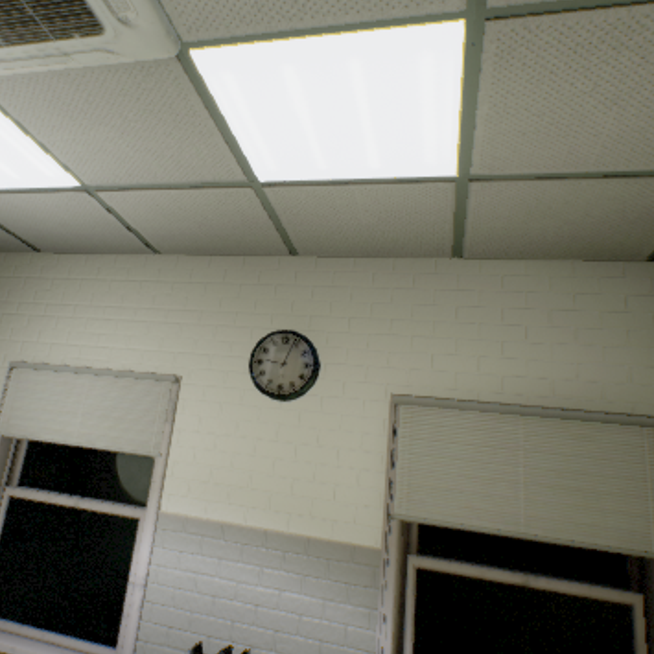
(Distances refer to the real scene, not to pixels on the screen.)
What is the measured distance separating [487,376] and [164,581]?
2214 millimetres

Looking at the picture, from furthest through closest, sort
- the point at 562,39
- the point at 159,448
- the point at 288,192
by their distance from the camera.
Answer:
1. the point at 159,448
2. the point at 288,192
3. the point at 562,39

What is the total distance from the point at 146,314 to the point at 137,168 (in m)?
1.35

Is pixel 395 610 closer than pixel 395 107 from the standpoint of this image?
No

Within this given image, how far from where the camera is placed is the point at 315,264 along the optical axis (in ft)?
12.7

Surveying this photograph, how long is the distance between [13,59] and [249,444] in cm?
246

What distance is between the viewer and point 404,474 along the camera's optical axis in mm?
3390

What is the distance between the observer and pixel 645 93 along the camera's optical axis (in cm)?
215

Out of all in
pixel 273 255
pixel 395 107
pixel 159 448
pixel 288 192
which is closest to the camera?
pixel 395 107

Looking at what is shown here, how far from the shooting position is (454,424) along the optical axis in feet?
11.2

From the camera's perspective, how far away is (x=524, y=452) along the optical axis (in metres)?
3.33

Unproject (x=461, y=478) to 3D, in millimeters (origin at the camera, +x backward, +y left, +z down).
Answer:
(-3341, -684, 788)

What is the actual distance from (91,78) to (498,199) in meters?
1.95

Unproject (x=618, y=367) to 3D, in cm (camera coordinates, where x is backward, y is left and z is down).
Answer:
(-343, -152, 20)

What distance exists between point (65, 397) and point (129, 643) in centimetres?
155

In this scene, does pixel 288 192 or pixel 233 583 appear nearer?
pixel 288 192

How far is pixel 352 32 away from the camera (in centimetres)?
193

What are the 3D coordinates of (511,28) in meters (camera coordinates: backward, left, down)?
(-1.88, -0.56, -0.94)

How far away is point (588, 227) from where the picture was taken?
3.18 m

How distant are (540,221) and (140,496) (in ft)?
9.54

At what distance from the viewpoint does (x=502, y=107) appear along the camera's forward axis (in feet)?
7.43

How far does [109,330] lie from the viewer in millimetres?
3993

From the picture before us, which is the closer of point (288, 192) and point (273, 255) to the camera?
point (288, 192)
